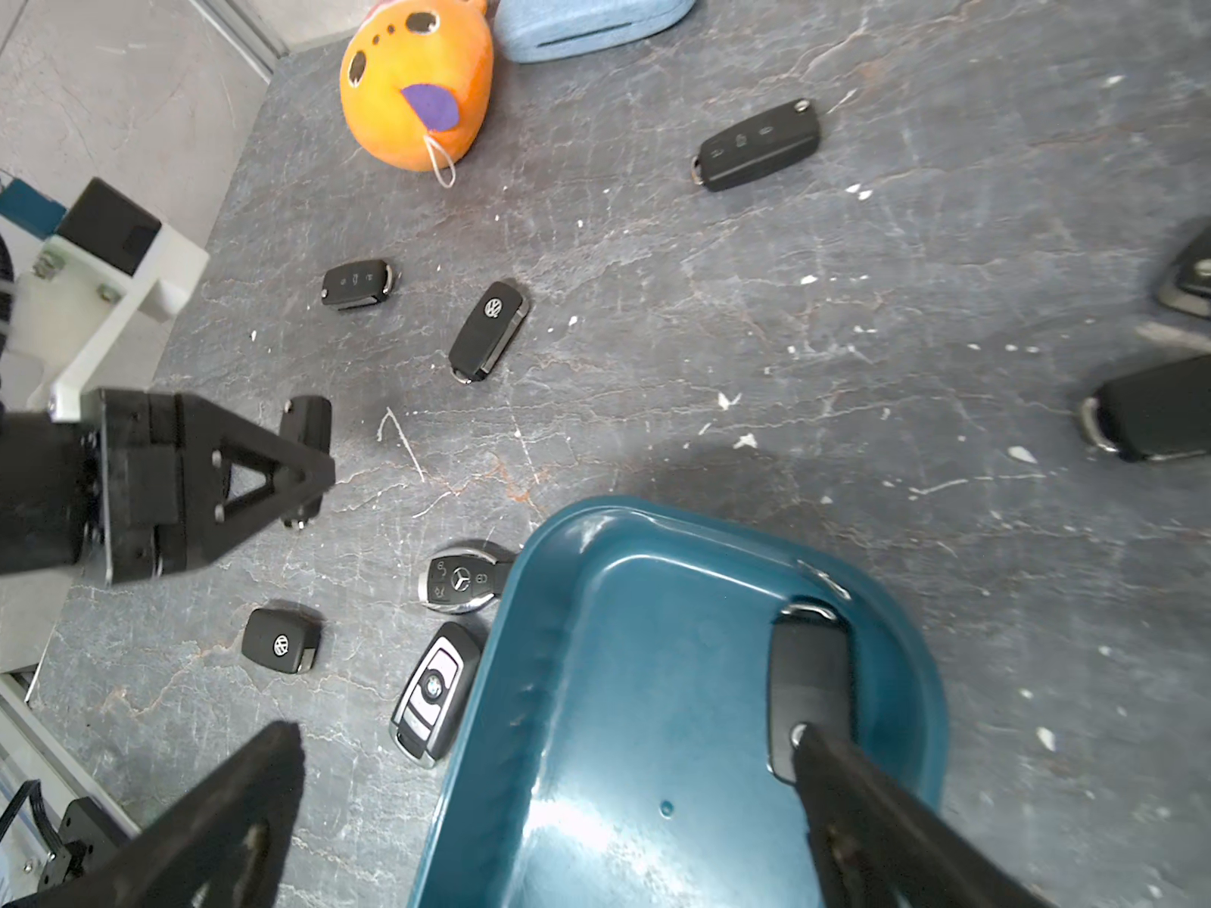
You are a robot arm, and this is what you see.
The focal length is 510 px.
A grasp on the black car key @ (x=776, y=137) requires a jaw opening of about 3.5 cm.
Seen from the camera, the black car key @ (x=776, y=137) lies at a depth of 28.4 cm.
